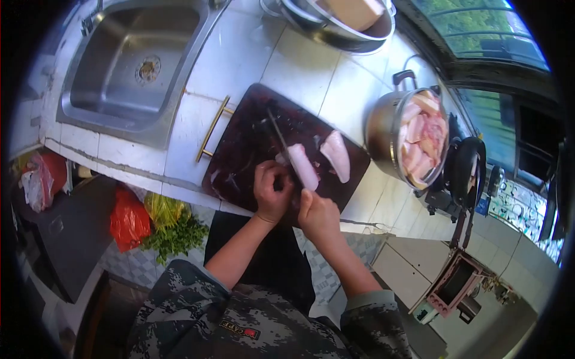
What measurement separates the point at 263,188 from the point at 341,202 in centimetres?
23.3

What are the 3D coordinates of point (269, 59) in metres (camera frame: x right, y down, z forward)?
(-0.046, -0.274, 0.332)

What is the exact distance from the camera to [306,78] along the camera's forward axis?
1.218 ft

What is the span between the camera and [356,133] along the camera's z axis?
45.0cm

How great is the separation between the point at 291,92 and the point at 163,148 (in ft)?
1.014

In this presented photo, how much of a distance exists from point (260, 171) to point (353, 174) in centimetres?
25.0

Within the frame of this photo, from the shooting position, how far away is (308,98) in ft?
1.274

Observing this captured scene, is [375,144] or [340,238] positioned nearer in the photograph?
[340,238]

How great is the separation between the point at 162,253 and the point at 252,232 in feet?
3.394

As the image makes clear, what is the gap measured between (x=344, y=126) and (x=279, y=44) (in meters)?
0.258

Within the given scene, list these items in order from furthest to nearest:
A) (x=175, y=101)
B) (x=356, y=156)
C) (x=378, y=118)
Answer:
(x=356, y=156) > (x=378, y=118) > (x=175, y=101)

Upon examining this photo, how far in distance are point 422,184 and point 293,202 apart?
1.055 feet

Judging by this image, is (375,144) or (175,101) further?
(375,144)

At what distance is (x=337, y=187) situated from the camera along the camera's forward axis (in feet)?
1.476

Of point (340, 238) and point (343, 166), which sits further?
point (343, 166)

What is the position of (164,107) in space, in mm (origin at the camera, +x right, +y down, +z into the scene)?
(-276, -170, 307)

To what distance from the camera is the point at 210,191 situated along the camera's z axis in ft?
1.222

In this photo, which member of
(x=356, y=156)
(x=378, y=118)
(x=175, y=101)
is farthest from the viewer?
(x=356, y=156)

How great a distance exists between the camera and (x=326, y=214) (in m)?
0.321

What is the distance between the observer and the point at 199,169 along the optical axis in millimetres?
367

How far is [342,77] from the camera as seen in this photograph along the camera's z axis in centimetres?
39.1

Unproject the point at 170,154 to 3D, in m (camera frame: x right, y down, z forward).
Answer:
(-0.264, -0.068, 0.341)

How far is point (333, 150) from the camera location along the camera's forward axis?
0.396 meters
